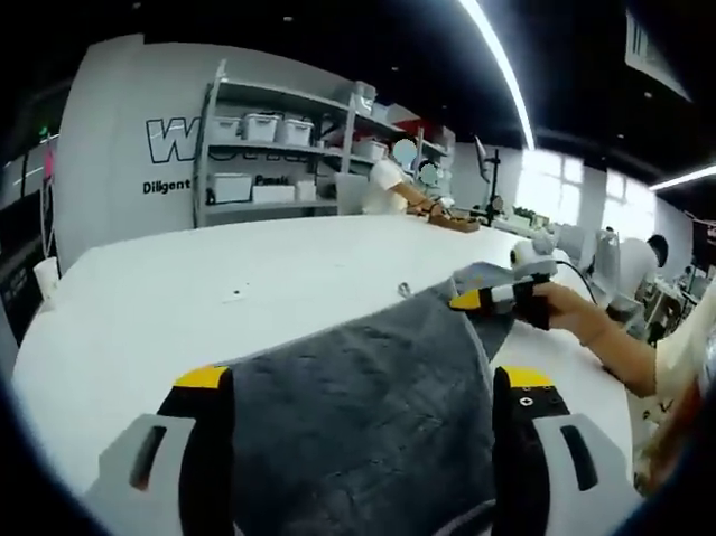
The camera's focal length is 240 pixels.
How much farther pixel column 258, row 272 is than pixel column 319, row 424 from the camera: 11.3 inches.
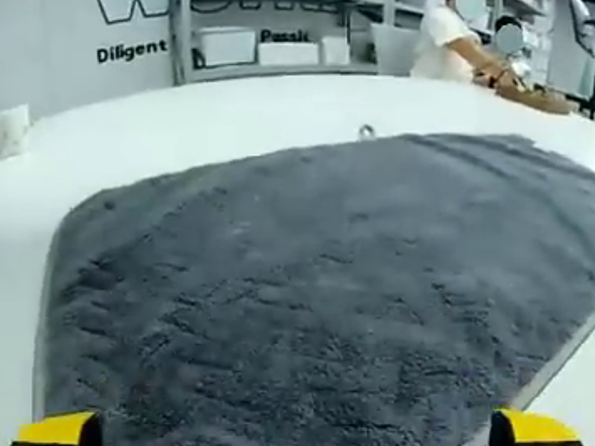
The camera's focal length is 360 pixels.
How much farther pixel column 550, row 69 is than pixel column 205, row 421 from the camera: 158.8 inches.
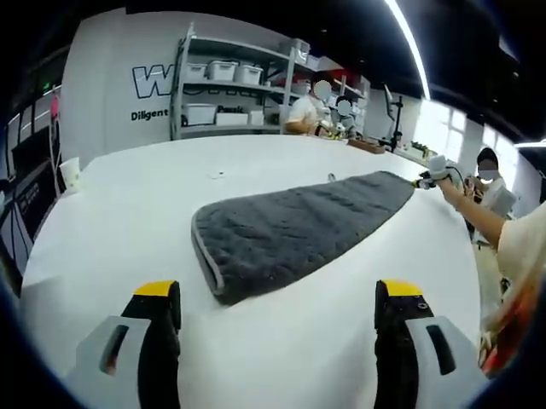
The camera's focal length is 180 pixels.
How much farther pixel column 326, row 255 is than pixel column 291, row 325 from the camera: 2.9 inches.
